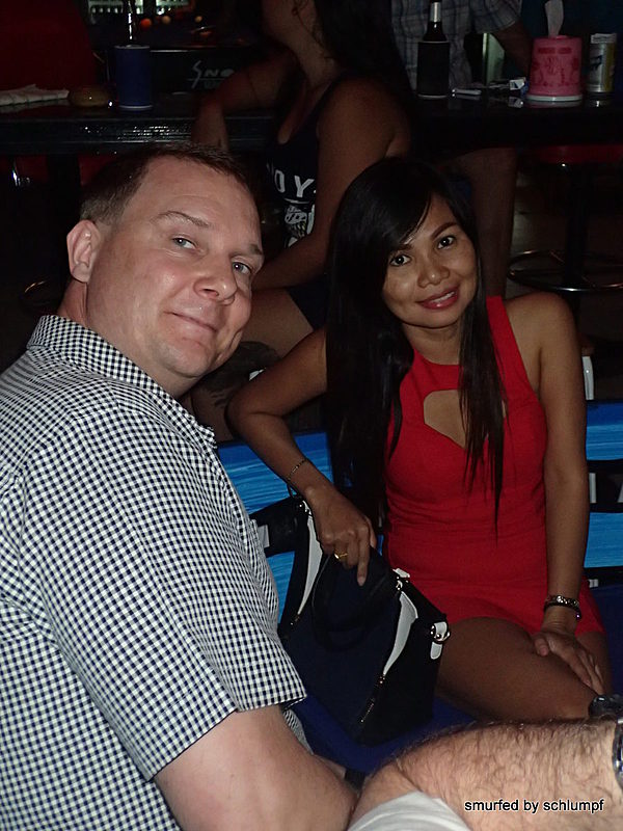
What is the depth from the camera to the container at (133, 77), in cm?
238.5
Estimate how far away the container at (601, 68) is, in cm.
265.5
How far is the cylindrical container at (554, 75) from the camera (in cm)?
238.8
